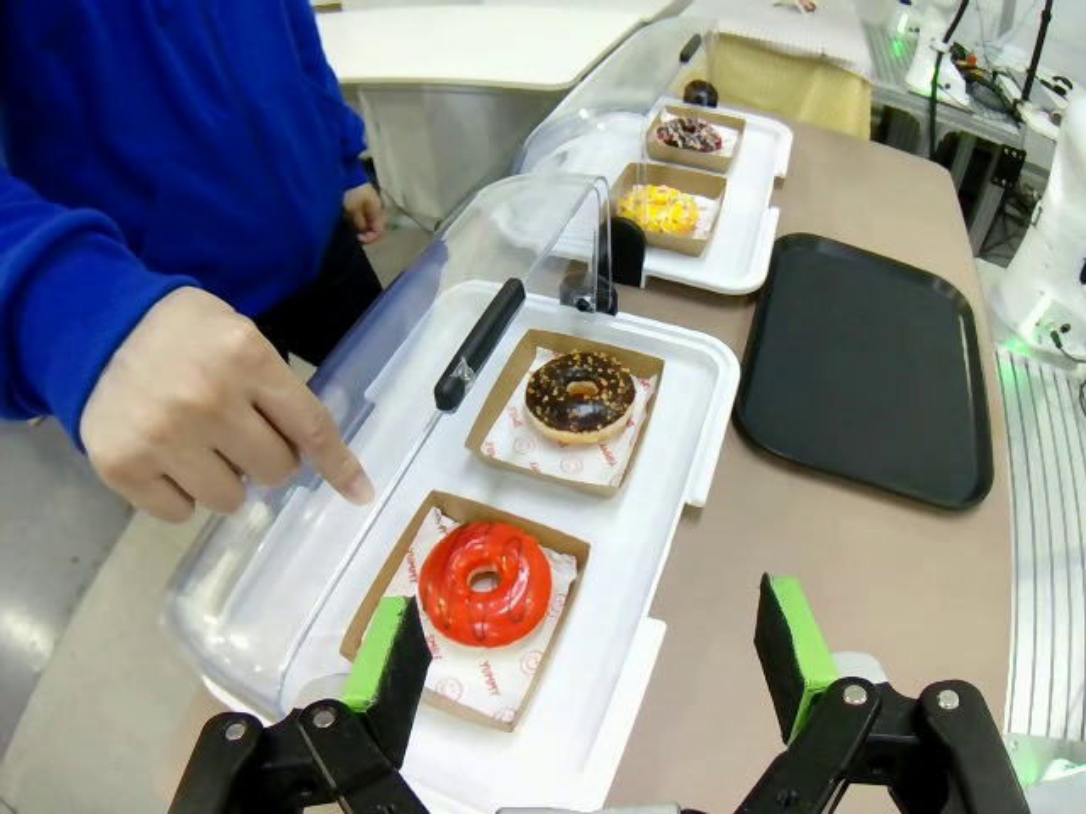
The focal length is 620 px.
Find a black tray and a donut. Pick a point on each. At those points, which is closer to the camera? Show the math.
Black tray: pixel (861, 389), depth ≈ 54.7 cm
Donut: pixel (496, 618), depth ≈ 38.9 cm
Depths: 38.9 < 54.7
Answer: donut
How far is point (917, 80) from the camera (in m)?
1.301
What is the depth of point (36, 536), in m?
1.485
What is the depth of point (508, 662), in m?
0.403
